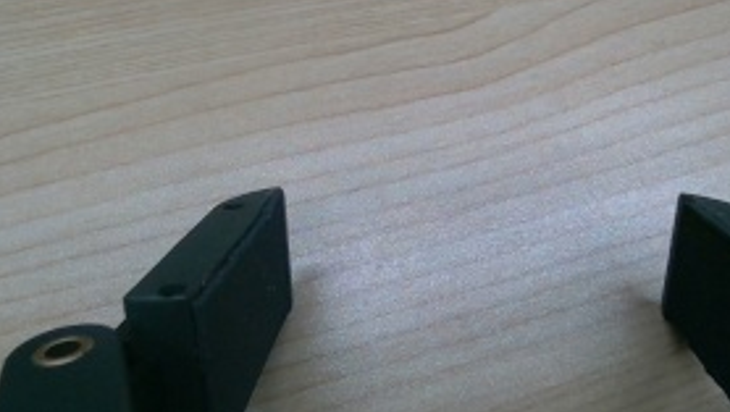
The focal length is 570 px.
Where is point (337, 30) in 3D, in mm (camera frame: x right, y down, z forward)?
(-6, -43, 141)

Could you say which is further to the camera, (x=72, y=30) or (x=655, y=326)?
(x=72, y=30)

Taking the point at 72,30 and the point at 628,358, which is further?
the point at 72,30

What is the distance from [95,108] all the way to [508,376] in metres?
0.107

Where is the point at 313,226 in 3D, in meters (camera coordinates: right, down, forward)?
(-0.010, 0.004, 0.117)

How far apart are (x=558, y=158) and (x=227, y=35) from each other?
8.5cm

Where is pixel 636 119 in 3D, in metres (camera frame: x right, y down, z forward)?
(0.061, -0.020, 0.122)

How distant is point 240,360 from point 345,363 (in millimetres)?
31

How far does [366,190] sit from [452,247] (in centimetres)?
2.2

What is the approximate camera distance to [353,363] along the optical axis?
10.4cm

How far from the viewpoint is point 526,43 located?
0.443 ft

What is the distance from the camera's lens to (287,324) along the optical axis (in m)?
0.108

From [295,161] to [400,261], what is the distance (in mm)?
32

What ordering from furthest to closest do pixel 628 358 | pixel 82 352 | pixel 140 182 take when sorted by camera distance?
1. pixel 140 182
2. pixel 628 358
3. pixel 82 352

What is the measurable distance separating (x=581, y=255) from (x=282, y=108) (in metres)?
0.072

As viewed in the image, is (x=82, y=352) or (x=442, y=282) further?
(x=442, y=282)

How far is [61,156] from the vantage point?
13.0 cm

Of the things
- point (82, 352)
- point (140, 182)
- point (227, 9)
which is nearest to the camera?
point (82, 352)

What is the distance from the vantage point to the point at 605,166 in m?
0.117

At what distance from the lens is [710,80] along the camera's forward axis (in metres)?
0.126

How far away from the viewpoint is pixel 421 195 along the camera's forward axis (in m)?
0.118

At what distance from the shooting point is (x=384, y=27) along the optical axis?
0.141 metres

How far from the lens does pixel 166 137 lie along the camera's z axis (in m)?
0.130
